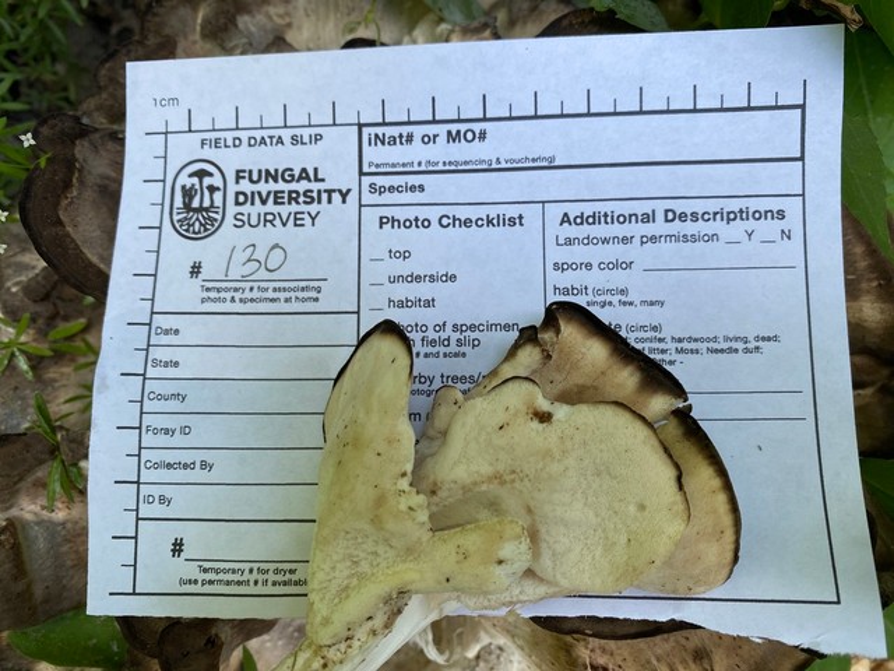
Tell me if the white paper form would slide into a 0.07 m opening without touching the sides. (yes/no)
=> No
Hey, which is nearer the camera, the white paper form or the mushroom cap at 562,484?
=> The mushroom cap
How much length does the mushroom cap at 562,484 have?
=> 0.042 m
